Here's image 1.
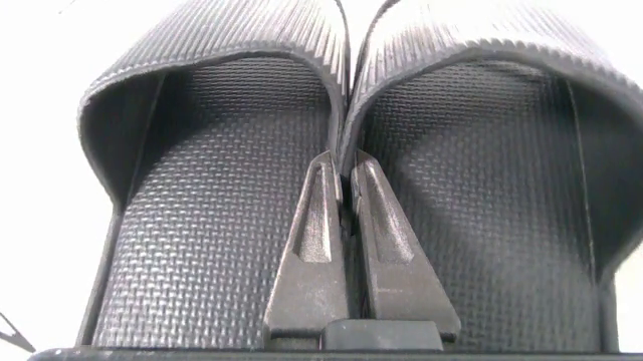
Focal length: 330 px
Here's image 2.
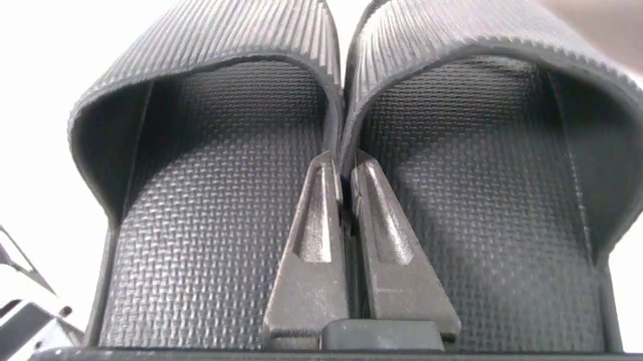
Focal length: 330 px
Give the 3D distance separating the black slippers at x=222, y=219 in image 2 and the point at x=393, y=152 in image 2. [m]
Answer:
Approximately 0.11 meters.
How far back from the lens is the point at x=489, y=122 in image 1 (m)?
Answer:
The point at x=489, y=122 in image 1 sits about 0.21 meters away.
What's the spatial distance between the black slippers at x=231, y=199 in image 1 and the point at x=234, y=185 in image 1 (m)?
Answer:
That's roughly 0.01 meters.
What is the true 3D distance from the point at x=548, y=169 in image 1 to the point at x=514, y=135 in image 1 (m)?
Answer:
Approximately 0.03 meters.
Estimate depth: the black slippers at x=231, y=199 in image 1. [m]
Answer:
I'd say 0.20 meters.
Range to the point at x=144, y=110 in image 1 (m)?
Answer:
Looks like 0.22 meters.
